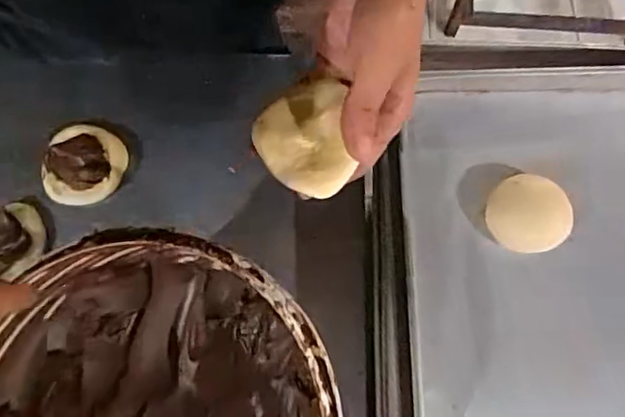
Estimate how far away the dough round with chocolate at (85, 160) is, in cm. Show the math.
Endpoints: (41, 165), (129, 165)
True size: about 7.9 cm
Size in the image = 129 - 41 = 88 px
Focal length: about 550 px
Depth = focal length * true size / size in the image = 550 * 7.9 / 88 = 49.4 cm
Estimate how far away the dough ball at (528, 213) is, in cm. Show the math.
Endpoints: (483, 215), (574, 215)
True size: about 6.6 cm
Size in the image = 574 - 483 = 91 px
Depth = focal length * true size / size in the image = 550 * 6.6 / 91 = 39.9 cm
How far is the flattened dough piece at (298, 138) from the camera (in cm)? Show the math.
Endpoints: (315, 77), (314, 199)
True size: about 7.6 cm
Size in the image = sqrt((315 - 314)^2 + (199 - 77)^2) = 122 px
Depth = focal length * true size / size in the image = 550 * 7.6 / 122 = 34.3 cm
